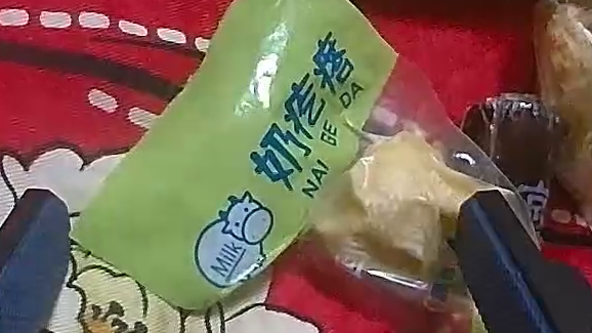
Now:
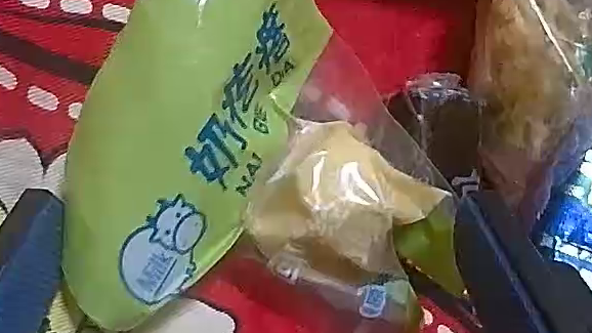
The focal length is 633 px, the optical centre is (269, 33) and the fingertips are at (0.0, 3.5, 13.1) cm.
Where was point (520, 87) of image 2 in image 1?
[582, 103]
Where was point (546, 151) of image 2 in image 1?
out of view
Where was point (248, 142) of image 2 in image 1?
[312, 150]
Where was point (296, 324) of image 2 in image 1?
[380, 328]
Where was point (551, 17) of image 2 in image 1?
out of view
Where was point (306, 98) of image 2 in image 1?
[377, 117]
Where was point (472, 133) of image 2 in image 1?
[543, 148]
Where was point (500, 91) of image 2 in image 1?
[565, 108]
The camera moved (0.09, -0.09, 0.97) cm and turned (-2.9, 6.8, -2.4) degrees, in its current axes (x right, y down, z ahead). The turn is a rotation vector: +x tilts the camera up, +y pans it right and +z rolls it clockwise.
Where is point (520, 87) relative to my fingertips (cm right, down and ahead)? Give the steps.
In image 1: (582, 103)
Lens distortion: too large to triangulate
Depth ~ 13.2 cm
Right of the camera ~ 5.6 cm
Down from the camera ~ 1.2 cm
Offset = (right, down, depth) - fingertips = (5.6, 1.2, 13.2) - (0.0, 3.5, 13.1) = (5.6, -2.3, 0.1) cm
Between the fingers? no
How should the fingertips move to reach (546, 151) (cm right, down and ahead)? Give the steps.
In image 1: out of view, so can't triangulate
Depth ~ 12.9 cm
Right of the camera ~ 6.1 cm
Down from the camera ~ 2.6 cm
Offset = (right, down, depth) - fingertips = (6.1, 2.6, 12.9) - (0.0, 3.5, 13.1) = (6.1, -0.9, -0.2) cm
Between the fingers? no
